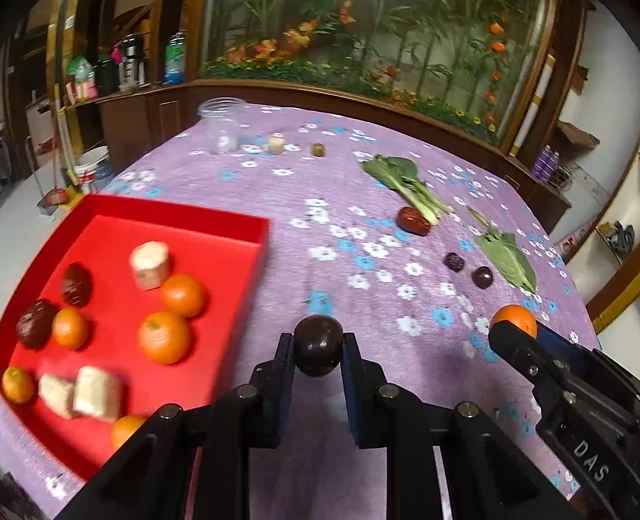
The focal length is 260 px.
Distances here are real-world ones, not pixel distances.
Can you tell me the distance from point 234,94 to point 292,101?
0.311 meters

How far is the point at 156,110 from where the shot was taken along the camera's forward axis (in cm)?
104.1

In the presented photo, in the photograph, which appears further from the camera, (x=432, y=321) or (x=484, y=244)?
(x=484, y=244)

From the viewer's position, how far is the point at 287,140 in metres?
0.463

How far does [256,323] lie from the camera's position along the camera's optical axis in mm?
196

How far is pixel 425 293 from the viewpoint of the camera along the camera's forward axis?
25.3 cm

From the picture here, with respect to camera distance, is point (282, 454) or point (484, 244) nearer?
point (282, 454)

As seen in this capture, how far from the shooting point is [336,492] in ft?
0.383

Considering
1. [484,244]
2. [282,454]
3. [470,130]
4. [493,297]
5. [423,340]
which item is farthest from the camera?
[470,130]

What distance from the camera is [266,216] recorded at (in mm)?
291

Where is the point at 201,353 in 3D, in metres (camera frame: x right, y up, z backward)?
(-0.084, -0.065, -0.161)

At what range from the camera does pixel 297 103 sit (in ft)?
3.709

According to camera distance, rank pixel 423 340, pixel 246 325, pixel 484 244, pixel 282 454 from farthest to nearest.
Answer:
1. pixel 484 244
2. pixel 423 340
3. pixel 246 325
4. pixel 282 454

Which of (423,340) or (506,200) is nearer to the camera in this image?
(423,340)

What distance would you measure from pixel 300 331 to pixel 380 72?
1.404m

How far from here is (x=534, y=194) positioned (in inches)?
43.31

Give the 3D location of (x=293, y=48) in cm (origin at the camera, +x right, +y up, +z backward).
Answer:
(-12.8, 104.9, -97.3)

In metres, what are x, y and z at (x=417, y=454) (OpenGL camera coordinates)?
(0.025, -0.048, -0.048)

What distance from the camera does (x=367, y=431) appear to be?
0.207 feet

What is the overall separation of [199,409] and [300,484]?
10.6 centimetres

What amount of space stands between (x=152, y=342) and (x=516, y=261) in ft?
1.471

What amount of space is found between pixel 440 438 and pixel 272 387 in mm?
58

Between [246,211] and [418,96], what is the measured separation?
129.1 centimetres
